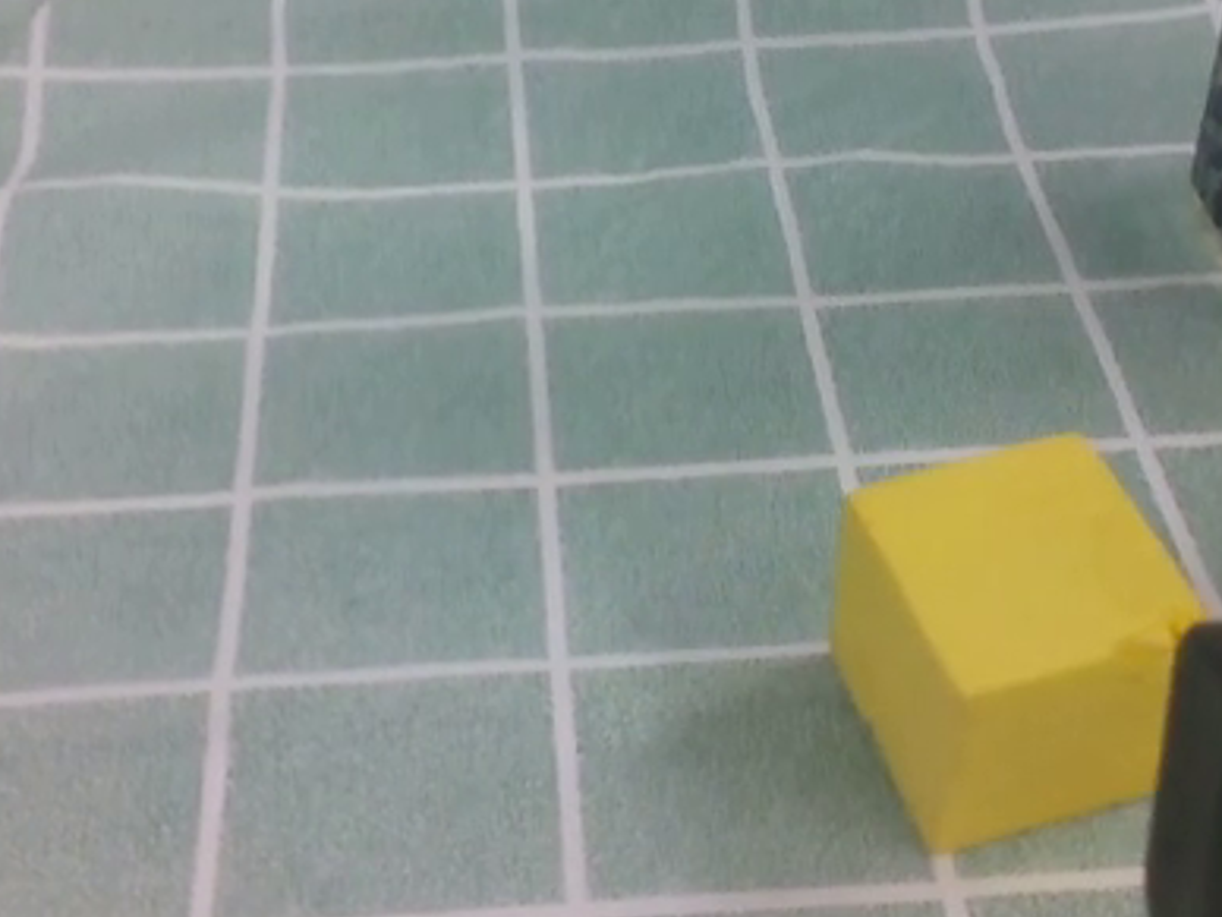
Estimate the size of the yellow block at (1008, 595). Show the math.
True size ≈ 4.9 cm
Edge pixels: (971, 459), (1071, 820)
Apparent size = √((1071 − 971)² + (820 − 459)²) = 375 px
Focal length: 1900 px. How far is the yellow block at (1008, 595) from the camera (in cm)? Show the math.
Depth = focal length × true size / apparent size = 1900 × 4.9 / 375 = 24.8 cm
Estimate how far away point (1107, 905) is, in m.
0.242
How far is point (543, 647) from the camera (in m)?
0.274
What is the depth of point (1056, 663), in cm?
22.4
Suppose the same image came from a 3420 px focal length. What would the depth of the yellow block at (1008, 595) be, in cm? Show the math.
Depth = focal length × true size / apparent size = 3420 × 4.9 / 375 = 44.7 cm
